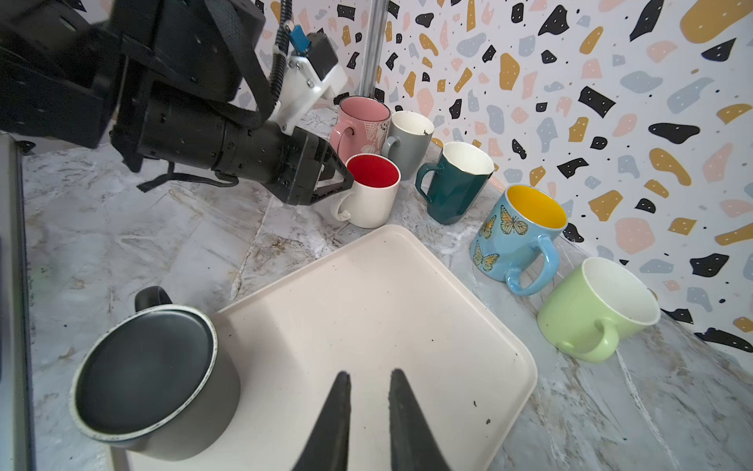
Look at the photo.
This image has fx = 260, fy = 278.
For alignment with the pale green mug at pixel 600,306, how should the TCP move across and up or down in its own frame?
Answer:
Right: 0.249 m, then down: 0.106 m
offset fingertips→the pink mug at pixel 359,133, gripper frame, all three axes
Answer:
Left: 0.013 m, then up: 0.030 m, then forward: 0.386 m
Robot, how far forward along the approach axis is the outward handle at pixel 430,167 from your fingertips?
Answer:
0.333 m
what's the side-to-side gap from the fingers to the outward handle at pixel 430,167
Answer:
Right: 0.093 m
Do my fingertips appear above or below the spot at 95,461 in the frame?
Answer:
Above
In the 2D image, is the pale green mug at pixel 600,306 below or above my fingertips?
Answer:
Above
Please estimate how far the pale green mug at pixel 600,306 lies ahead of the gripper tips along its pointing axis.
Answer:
0.155 m
